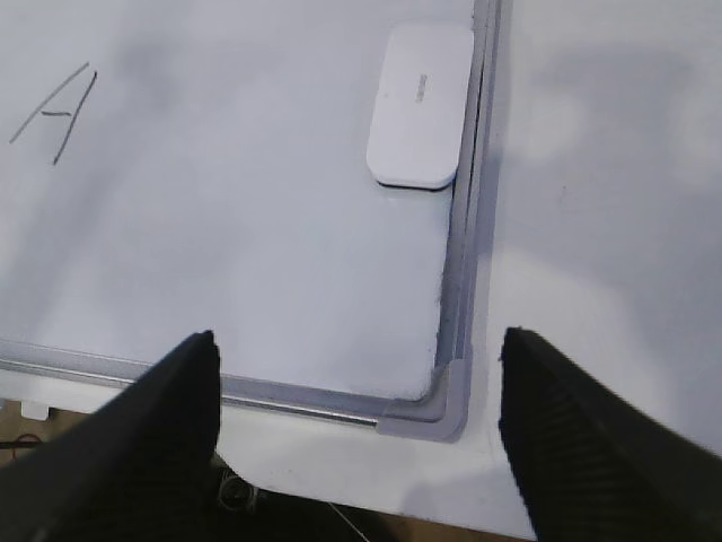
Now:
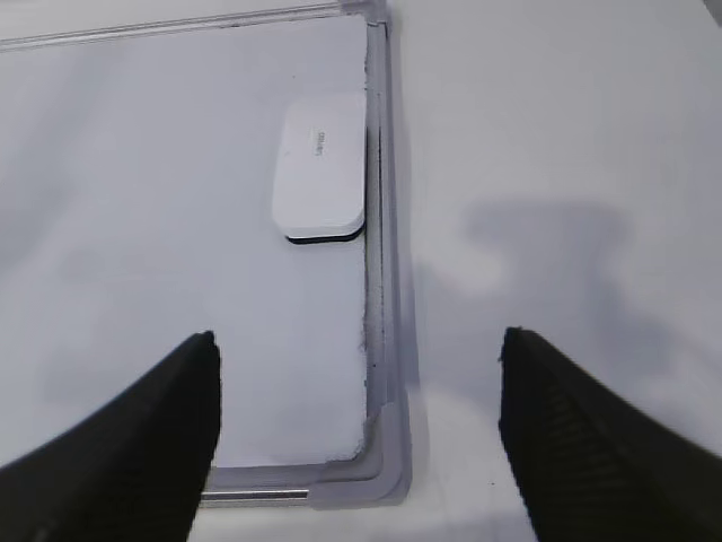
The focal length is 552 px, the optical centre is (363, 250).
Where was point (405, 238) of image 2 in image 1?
[491, 196]
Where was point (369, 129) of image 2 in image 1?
[473, 68]
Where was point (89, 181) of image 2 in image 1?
[193, 89]
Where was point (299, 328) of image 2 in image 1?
[381, 273]
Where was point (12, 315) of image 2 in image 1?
[128, 218]
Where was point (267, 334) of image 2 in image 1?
[352, 274]
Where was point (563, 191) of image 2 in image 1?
[661, 167]
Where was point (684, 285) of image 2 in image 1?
out of view
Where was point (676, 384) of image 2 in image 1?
out of view
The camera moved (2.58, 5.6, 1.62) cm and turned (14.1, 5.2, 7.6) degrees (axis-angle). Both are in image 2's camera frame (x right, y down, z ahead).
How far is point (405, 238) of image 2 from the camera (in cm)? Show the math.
Same point in image 1: (491, 196)
Lens distortion: small
With the camera's turn undone = (491, 196) rotated by (-14.1, -5.2, -7.6) degrees = (440, 319)
Shift in y = 319 - 238 = 81 px
Pixels from centre = 319 - 250 = 69 px
Depth = (focal length * move down - pixels from centre * move ahead) / shift = (552 * 5.6 - 69 * 1.62) / 81 = (3091.2 - 111.78) / 81 = 2979.42 / 81 = 36.8 cm
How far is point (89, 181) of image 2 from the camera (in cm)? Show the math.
Same point in image 1: (193, 89)
Lens distortion: small
With the camera's turn undone = (193, 89) rotated by (-14.1, -5.2, -7.6) degrees = (132, 253)
Shift in y = 253 - 181 = 72 px
Pixels from centre = 253 - 250 = 3 px
Depth = (focal length * move down - pixels from centre * move ahead) / shift = (552 * 5.6 - 3 * 1.62) / 72 = (3091.2 - 4.86) / 72 = 3086.34 / 72 = 42.9 cm
